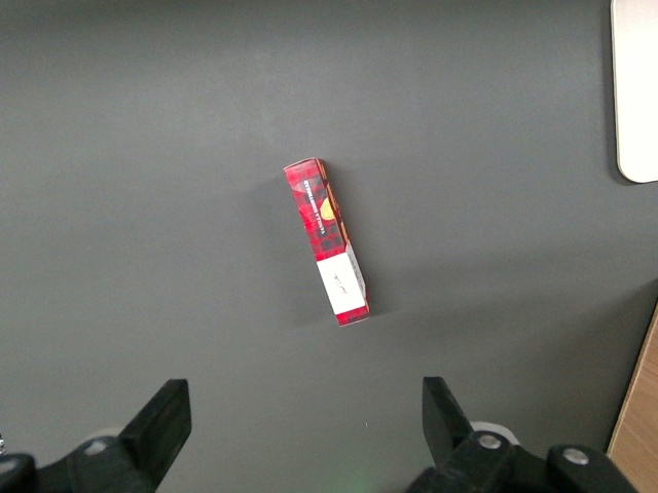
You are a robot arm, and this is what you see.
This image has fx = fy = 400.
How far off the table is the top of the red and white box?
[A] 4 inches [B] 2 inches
[A]
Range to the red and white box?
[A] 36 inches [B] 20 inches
[B]
